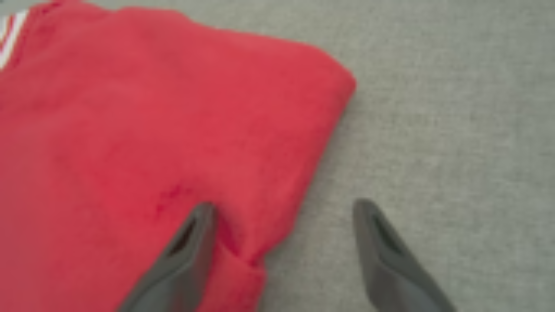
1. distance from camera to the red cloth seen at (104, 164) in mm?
121 mm
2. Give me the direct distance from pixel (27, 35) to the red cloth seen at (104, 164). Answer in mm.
129 mm
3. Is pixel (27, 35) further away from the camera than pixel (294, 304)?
yep
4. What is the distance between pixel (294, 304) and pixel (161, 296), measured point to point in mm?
48 mm
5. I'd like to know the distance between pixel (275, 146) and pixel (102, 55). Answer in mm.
101 mm
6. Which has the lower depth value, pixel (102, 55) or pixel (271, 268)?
pixel (271, 268)
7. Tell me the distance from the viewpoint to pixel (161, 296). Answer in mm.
73 mm
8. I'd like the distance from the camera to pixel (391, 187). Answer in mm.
119 mm
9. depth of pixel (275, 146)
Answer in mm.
113 mm
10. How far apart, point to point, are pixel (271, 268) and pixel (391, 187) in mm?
50 mm
